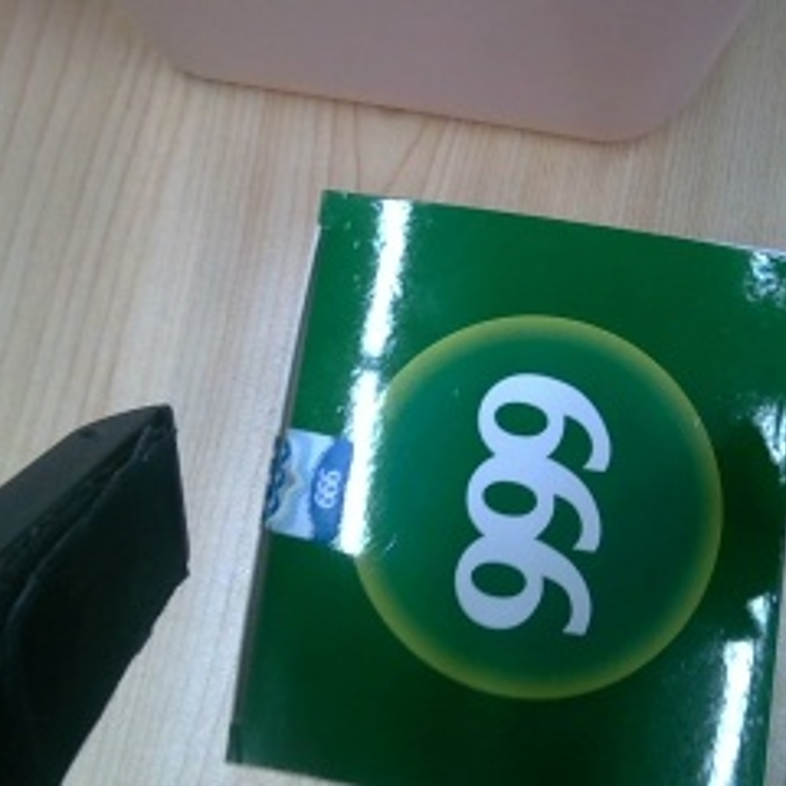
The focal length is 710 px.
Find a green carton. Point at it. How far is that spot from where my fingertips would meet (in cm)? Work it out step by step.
Where the fingertips would meet: at (489, 440), depth ≈ 11.4 cm
Green carton: at (519, 594), depth ≈ 10.2 cm
Ahead = object depth - fingertip depth = 10.2 - 11.4 = -1.2 cm
Right of the fingertips ≈ 0.3 cm
Down from the fingertips ≈ 2.1 cm
Distance = √(ahead² + right² + down²) = √((-1.2)² + 0.3² + 2.1²) = 2.4 cm
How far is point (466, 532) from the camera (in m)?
0.10
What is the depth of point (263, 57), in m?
0.18
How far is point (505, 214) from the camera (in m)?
0.11
